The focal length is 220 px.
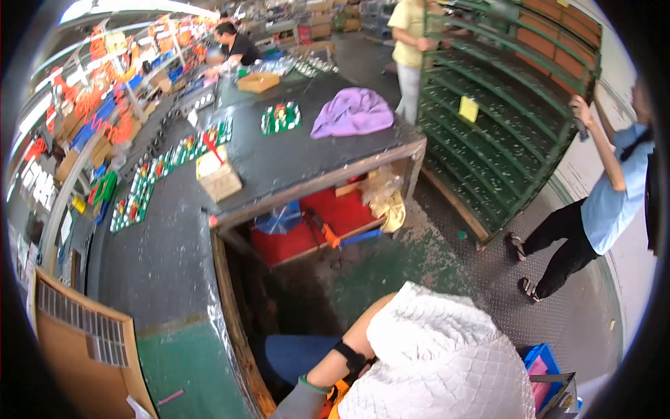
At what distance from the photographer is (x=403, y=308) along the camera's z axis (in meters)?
0.255

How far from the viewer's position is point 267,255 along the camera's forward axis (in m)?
0.948

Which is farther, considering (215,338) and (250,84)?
(250,84)

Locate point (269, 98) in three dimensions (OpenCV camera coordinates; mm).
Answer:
(-342, -537, 980)

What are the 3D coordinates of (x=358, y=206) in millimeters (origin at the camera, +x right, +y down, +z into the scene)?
(113, 21, 1049)

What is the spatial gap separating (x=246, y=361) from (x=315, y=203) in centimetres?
82.7

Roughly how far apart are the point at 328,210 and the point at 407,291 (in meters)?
0.801

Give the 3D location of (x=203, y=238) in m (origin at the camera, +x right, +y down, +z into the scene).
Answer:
(-0.398, 0.112, 0.555)

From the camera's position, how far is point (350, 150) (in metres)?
0.664

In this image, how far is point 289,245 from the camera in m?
0.945

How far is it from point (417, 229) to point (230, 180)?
114.9 centimetres

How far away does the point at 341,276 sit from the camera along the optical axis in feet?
3.883

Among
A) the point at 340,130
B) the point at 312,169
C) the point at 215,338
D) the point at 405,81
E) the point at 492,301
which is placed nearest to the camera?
the point at 215,338

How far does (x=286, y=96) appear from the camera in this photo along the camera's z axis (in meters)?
0.966

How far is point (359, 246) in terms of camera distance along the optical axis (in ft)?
4.124

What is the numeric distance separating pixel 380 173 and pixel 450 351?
85.1 centimetres

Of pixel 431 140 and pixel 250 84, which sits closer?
pixel 250 84

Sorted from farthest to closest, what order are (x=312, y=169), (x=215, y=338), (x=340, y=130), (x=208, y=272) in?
1. (x=340, y=130)
2. (x=312, y=169)
3. (x=208, y=272)
4. (x=215, y=338)

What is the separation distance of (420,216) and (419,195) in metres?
0.196

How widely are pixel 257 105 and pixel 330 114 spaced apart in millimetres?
423

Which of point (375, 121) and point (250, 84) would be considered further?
point (250, 84)

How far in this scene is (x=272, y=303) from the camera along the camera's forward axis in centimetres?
101.9

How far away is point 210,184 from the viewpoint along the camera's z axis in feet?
1.810
